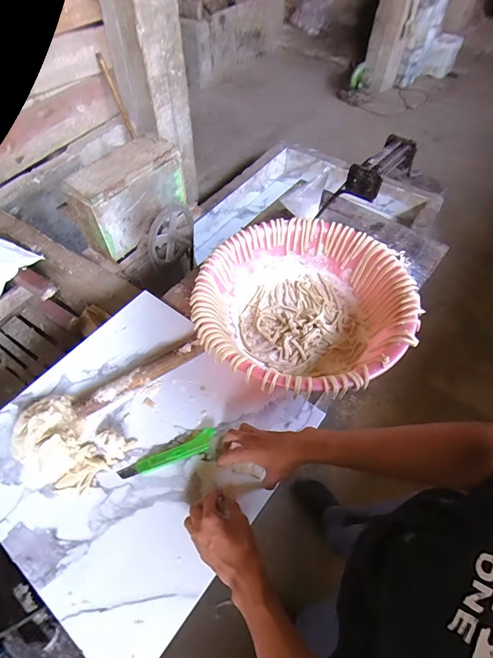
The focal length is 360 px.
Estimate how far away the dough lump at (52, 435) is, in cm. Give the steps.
Edge pixels: (47, 395), (47, 484)
True size across the line of sight ≈ 15.7 cm
Size in the image = 484 - 395 = 89 px
Distance = focal length × true size / size in the image = 360 × 15.7 / 89 = 63.5 cm
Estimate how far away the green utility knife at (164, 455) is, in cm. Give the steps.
Edge pixels: (121, 478), (216, 433)
True size across the line of sight ≈ 18.3 cm
Size in the image = √((216 - 121)² + (478 - 433)²) = 105 px
Distance = focal length × true size / size in the image = 360 × 18.3 / 105 = 62.7 cm
